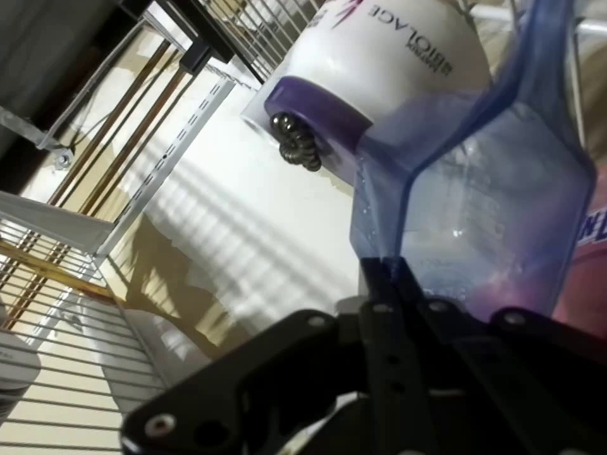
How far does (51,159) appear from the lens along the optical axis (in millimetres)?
1098

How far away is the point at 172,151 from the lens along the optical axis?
804mm

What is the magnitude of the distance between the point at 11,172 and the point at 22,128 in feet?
0.521

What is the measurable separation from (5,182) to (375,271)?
1.233 meters

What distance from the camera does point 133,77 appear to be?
101.9 centimetres

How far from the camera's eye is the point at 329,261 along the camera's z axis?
0.559 m

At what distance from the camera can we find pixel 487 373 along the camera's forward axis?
0.092 meters

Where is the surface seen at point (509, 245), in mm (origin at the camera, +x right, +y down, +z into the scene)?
(73, 6, 164)

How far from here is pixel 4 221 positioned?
0.734m

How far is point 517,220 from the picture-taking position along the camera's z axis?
0.529ft

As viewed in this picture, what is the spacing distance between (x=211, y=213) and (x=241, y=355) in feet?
2.025

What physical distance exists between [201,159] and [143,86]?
12.67 inches

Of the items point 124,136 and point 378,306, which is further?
point 124,136

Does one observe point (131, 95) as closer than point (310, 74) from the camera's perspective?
No

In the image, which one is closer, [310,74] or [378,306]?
[378,306]

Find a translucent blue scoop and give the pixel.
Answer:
[482, 208]

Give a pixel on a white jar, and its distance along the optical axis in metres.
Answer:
(399,56), 0.220 metres

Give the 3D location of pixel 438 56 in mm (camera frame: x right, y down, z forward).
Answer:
(64, -82, 222)

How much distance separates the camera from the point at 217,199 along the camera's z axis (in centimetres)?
71.2
